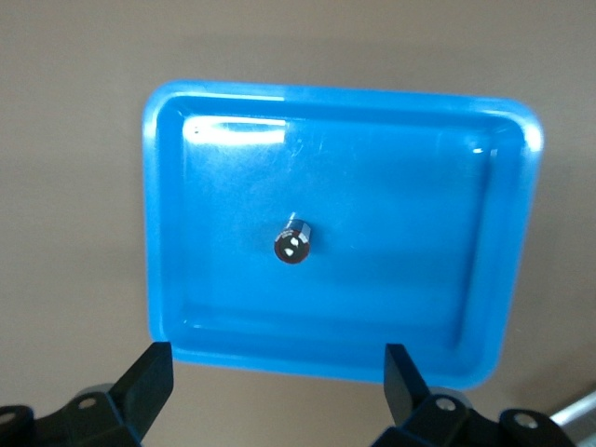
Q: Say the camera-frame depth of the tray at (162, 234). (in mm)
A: 333 mm
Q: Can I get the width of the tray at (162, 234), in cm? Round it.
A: 33 cm
